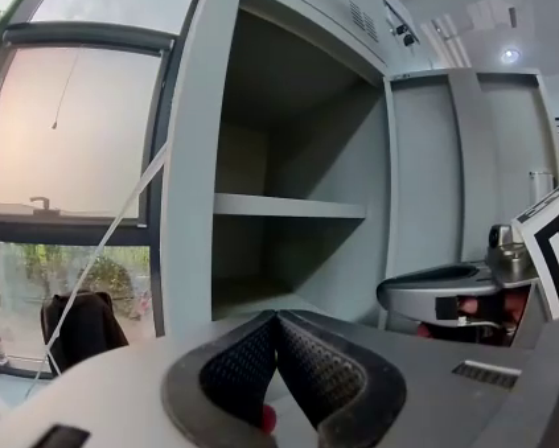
**Question:** Checking: how far is the spot at [317, 237] from my camera right now? Round it.
**Answer:** 41 centimetres

**Question:** How much more remote from the camera is the spot at [362, 317] than the spot at [428, 208]? Round it.
**Answer:** 7 centimetres

**Question:** farther from camera: the spot at [402, 345] than the spot at [436, 82]? Answer yes or no.
**Answer:** no

**Question:** Who is nearer to the camera, the spot at [168, 298] or the spot at [323, 374]?
**Answer:** the spot at [323, 374]

**Question:** Can you measure the spot at [317, 237] to the spot at [436, 82]? Round it.
**Answer:** 34 centimetres

